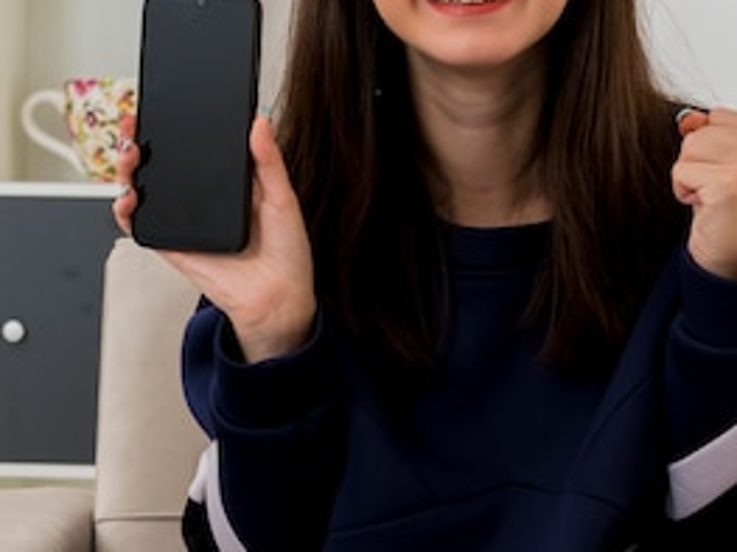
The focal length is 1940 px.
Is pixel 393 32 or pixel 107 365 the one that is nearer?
pixel 393 32

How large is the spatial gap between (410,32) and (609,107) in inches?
6.3

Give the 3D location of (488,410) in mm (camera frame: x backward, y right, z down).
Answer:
(-1383, 86, 96)

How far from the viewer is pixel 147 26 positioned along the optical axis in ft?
4.35

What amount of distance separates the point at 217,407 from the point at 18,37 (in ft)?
4.94

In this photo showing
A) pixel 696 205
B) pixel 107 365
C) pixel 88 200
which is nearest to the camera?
pixel 696 205

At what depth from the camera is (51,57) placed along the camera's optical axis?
285cm

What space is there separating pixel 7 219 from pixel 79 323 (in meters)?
0.17

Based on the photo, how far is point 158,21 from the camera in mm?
1324

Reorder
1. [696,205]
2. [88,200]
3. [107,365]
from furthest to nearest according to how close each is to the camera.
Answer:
[88,200] → [107,365] → [696,205]

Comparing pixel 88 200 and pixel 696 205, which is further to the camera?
pixel 88 200

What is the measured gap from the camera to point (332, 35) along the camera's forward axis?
4.78 ft

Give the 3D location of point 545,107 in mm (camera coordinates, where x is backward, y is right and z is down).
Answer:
(-1469, 134, -128)

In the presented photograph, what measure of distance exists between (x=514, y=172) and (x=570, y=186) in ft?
0.25

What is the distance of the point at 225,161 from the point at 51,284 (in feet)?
4.35

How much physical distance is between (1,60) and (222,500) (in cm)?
139

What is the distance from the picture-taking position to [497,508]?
4.45 feet

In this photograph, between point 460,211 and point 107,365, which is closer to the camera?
point 460,211

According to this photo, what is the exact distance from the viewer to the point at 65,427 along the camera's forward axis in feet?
8.46

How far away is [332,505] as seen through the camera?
1.37 metres

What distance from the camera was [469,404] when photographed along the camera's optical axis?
1388 mm

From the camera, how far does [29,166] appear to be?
9.28 feet

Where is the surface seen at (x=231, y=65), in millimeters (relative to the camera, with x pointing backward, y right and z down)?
(-1318, -92, -142)
